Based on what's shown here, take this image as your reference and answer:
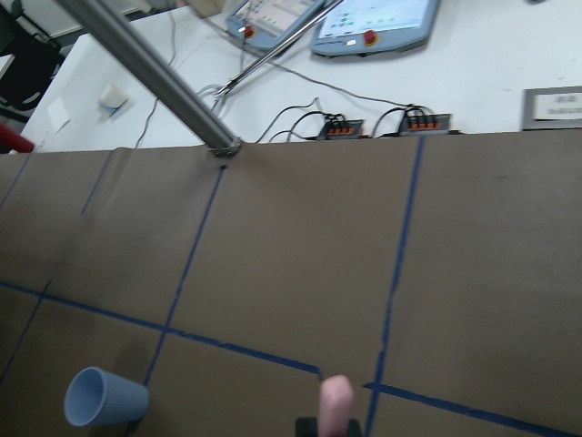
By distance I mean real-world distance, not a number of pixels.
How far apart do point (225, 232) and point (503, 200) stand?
0.475 m

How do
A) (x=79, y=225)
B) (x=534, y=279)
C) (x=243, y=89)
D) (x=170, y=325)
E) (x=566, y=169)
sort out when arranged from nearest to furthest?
(x=534, y=279) < (x=566, y=169) < (x=170, y=325) < (x=79, y=225) < (x=243, y=89)

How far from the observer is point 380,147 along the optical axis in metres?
0.725

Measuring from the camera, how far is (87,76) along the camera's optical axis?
1601 mm

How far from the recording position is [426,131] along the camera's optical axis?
783 millimetres

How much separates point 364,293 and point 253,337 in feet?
0.630

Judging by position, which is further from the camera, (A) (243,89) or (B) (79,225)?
(A) (243,89)

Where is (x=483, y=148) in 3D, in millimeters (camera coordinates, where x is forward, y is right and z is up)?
(641, 291, 104)

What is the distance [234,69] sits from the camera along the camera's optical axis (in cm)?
120.5

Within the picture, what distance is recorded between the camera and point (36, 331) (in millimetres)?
909

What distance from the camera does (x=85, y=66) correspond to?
5.416ft

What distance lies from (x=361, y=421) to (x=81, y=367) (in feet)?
1.835

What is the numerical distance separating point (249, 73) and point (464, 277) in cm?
82.9

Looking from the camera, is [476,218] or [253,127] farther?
[253,127]

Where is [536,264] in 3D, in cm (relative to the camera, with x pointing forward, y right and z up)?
(53.6, 31.2, -6.0)

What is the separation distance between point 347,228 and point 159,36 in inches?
46.70

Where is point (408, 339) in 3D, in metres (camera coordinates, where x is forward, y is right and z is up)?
(0.564, 0.156, -0.164)

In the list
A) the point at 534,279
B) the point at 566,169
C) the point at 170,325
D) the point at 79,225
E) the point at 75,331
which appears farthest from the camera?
the point at 79,225

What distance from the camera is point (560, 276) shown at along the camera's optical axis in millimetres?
518

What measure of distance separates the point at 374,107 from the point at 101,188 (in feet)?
2.251

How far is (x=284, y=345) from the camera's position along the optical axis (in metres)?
0.639

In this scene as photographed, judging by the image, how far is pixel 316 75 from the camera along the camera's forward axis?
1032mm

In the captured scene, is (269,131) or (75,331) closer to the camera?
(75,331)
